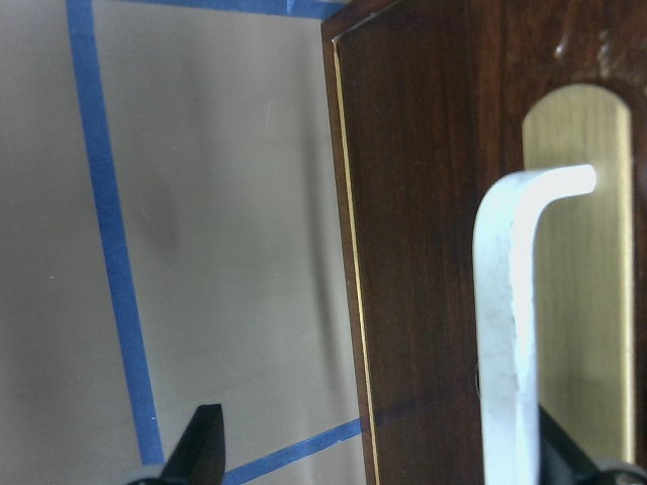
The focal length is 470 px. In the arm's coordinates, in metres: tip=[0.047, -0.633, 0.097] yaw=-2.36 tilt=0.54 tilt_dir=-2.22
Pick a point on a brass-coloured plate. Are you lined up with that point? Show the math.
Brass-coloured plate: at (577, 253)
Where the gripper would land: (253, 348)
Offset right in the picture ≈ 0.038 m
Offset up in the picture ≈ 0.055 m
Picture right, in the arm's axes = (cos(yaw), sin(yaw)) = (cos(-2.36), sin(-2.36)) = (-0.710, -0.704)
Picture up, in the arm's axes = (-sin(yaw), cos(yaw)) = (0.704, -0.710)
Move = offset right × picture right + offset up × picture up = 0.038 × (-0.710, -0.704) + 0.055 × (0.704, -0.710) = (0.012, -0.066) m
Goal = tip + move = (0.047, -0.633) + (0.012, -0.066) = (0.059, -0.699) m
Distance to move = √(0.012² + (-0.066)²) = 0.067 m
Lined up (within 0.02 m)? 0.067 ≥ 0.02, so no
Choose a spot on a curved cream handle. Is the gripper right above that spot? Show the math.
Curved cream handle: at (505, 333)
Where the gripper would land: (253, 348)
Offset right in the picture ≈ 0.010 m
Offset up in the picture ≈ 0.035 m
Picture right, in the arm's axes = (cos(yaw), sin(yaw)) = (cos(-2.36), sin(-2.36)) = (-0.710, -0.704)
Picture up, in the arm's axes = (-sin(yaw), cos(yaw)) = (0.704, -0.710)
Move = offset right × picture right + offset up × picture up = 0.010 × (-0.710, -0.704) + 0.035 × (0.704, -0.710) = (0.018, -0.032) m
Goal = tip + move = (0.047, -0.633) + (0.018, -0.032) = (0.065, -0.665) m
Distance to move = √(0.018² + (-0.032)²) = 0.037 m
Lined up (within 0.02 m)? 0.037 ≥ 0.02, so no
